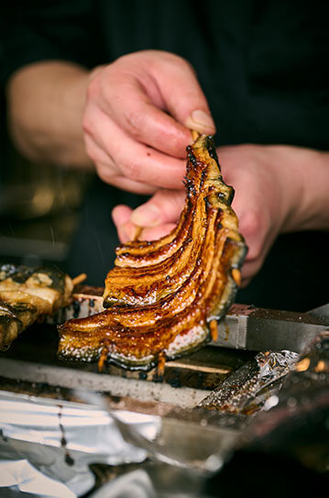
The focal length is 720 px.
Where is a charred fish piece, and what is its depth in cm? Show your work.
Location: (169, 280)
Edges: (101, 364), (231, 188)
Size in the image = sqrt((231 - 101)^2 + (364 - 188)^2) = 219 px
Actual size ≈ 15.5 cm
Distance = focal length * actual size / size in the image = 720 * 15.5 / 219 = 51.0 cm
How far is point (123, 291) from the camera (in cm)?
54.1
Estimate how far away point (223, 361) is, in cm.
58.7
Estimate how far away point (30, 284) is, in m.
0.610
